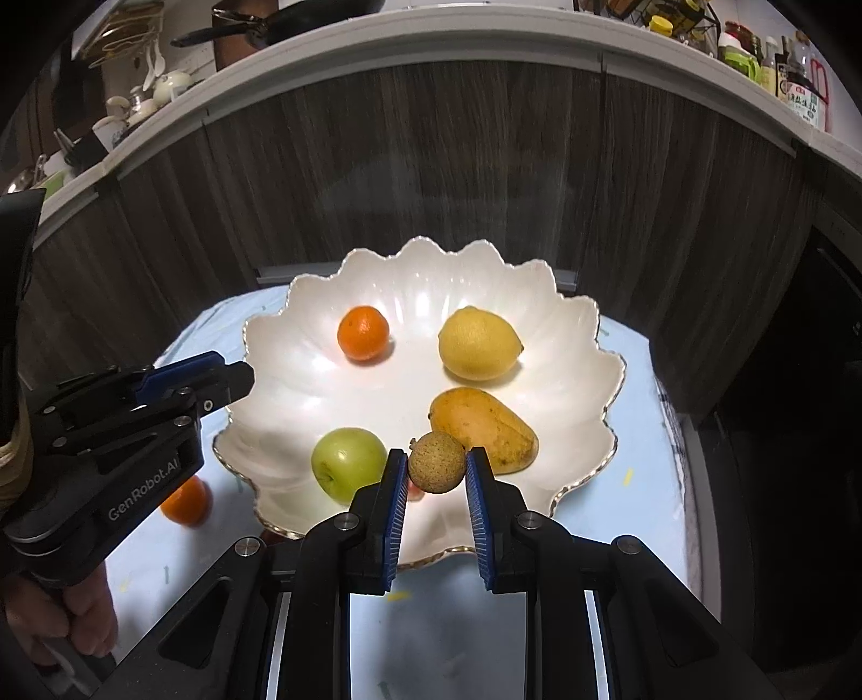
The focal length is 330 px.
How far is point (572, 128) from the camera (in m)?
0.30
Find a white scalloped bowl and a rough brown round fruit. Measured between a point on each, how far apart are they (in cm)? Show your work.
White scalloped bowl: at (301, 386), depth ≈ 26.8 cm
Rough brown round fruit: at (437, 461), depth ≈ 11.2 cm
Difference across the image ≈ 11.6 cm
Depth difference = 26.8 - 11.2 = 15.6 cm
Distance = sqrt(difference across the image^2 + depth difference^2) = sqrt(11.6^2 + 15.6^2) = 19.4 cm
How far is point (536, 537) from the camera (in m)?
0.07
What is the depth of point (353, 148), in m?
0.37
